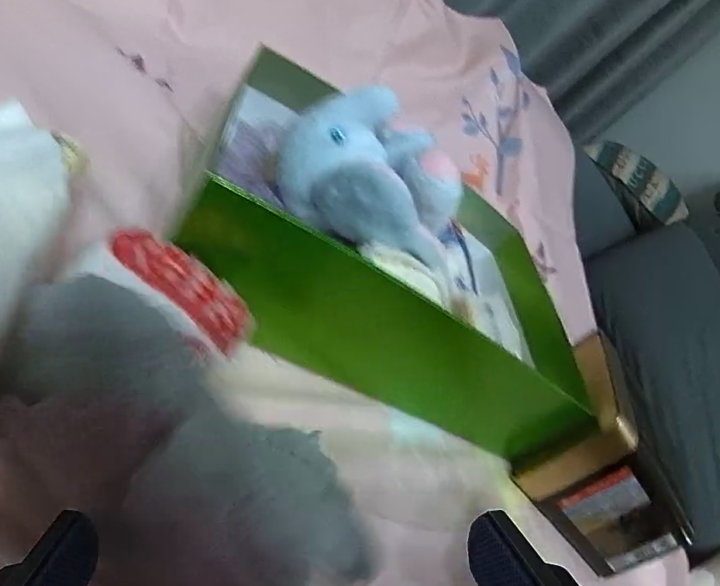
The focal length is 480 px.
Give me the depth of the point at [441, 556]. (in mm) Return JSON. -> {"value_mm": 209}
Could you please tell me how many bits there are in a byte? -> Eight bits
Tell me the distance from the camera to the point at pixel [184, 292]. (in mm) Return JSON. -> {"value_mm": 156}
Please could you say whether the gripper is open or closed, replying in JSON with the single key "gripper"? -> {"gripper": "open"}
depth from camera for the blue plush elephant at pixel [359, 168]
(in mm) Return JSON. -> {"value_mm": 215}
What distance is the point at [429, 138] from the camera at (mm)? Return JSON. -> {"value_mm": 274}
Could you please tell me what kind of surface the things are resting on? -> A pink patterned cloth
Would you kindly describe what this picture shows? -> A light blue plush elephant sits with other items in an open green box on a pink cloth, with a blurry grey plush-like object in the foreground and dark grey cushioned seating behind.
